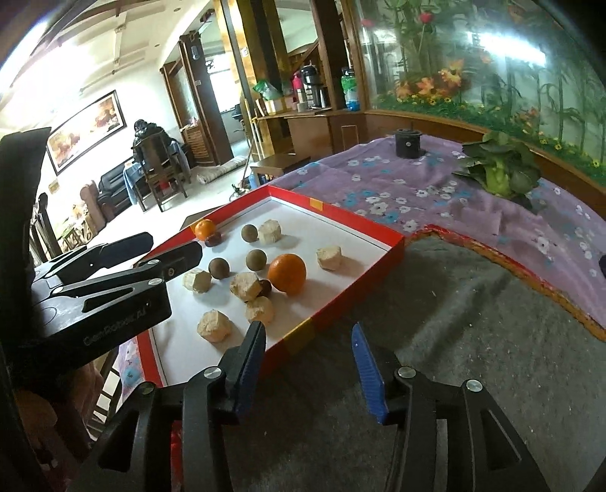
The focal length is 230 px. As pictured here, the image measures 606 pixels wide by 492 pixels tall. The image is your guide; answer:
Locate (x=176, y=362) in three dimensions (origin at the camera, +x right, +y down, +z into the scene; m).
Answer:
(-0.122, 0.088, 0.184)

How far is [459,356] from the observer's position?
0.15 metres

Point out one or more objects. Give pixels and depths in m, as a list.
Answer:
- grey mat (454, 322): 0.167 m

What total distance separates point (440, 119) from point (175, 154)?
3330 mm

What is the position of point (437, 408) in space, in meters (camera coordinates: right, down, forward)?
(0.045, 0.048, 0.060)

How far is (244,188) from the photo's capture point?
2125 millimetres

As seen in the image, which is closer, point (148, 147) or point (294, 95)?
point (294, 95)

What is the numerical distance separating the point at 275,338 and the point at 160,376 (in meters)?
0.12

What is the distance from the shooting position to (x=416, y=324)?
0.18 m

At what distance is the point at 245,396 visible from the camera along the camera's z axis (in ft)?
0.24

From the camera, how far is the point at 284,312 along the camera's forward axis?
20.7 centimetres

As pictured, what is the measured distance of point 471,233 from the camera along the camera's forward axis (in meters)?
0.24

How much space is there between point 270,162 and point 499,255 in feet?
5.10

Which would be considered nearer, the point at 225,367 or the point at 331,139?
the point at 225,367

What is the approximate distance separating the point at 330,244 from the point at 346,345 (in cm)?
12.6

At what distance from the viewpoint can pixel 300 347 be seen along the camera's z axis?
17.6cm

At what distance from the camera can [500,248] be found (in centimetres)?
20.9

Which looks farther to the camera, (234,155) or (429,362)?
(234,155)
